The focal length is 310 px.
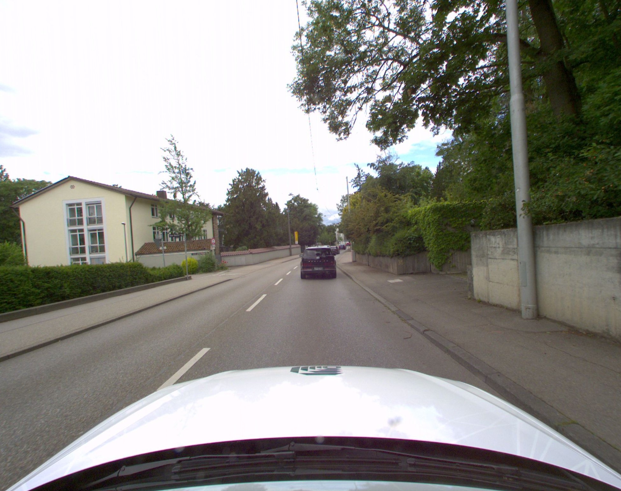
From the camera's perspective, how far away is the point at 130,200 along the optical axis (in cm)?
3295

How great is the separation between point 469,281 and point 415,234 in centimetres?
697

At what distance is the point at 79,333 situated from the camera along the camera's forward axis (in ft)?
22.4

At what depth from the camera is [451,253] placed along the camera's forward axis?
42.5 feet

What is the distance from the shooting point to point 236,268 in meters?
31.9

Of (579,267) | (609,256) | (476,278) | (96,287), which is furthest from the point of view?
(96,287)

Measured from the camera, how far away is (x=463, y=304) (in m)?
6.92

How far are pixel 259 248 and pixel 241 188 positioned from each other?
10485 mm

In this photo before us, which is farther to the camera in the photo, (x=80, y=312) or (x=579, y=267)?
(x=80, y=312)

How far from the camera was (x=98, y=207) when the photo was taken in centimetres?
3453

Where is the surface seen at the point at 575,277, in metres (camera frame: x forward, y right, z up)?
(4.56, 3.91, -0.47)

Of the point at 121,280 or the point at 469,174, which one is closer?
the point at 469,174

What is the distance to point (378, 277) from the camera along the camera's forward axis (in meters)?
14.3

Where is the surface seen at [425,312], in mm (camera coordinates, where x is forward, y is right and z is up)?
(6694, 2502, -1435)

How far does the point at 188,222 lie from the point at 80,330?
3193 centimetres

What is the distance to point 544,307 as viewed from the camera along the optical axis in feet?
17.1

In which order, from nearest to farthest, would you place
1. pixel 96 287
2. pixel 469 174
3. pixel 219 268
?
pixel 469 174 → pixel 96 287 → pixel 219 268

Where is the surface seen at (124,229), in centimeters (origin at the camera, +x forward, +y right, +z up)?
(3210, -1929, 164)

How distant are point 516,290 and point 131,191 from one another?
42.4m

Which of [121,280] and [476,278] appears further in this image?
[121,280]

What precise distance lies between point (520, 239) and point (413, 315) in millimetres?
2472

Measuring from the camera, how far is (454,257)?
12958mm

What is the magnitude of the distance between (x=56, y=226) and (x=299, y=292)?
34.7 meters
